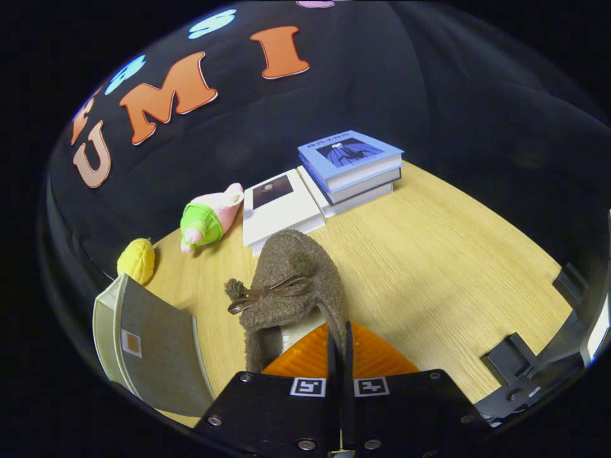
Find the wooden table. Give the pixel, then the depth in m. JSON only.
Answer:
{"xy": [450, 254], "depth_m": 0.260}

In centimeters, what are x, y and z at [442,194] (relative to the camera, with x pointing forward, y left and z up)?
(36.7, -28.3, 8.7)

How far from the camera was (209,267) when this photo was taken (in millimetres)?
434

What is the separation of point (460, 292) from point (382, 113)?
0.753 metres

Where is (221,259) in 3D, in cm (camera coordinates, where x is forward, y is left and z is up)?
(43.8, 18.9, -7.4)

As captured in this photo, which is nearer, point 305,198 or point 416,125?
point 305,198

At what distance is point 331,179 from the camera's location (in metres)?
0.351

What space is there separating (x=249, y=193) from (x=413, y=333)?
20.89 inches

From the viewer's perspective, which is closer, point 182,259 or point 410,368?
point 410,368

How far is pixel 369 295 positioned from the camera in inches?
10.28

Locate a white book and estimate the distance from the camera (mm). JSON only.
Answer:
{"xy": [279, 207], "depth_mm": 450}

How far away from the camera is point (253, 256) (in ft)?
1.339

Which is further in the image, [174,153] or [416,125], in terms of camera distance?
[416,125]

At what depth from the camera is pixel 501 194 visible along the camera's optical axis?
53.8cm

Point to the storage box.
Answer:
(151,344)

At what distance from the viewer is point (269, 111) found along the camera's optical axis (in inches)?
23.26

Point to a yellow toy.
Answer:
(137,259)

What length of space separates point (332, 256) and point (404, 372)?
0.902ft

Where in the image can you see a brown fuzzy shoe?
[294,273]

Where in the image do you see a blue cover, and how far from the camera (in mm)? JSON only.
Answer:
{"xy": [351, 165], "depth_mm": 357}

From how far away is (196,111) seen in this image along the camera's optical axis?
512 mm

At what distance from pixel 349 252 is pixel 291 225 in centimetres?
12.5

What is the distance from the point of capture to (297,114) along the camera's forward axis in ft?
2.039
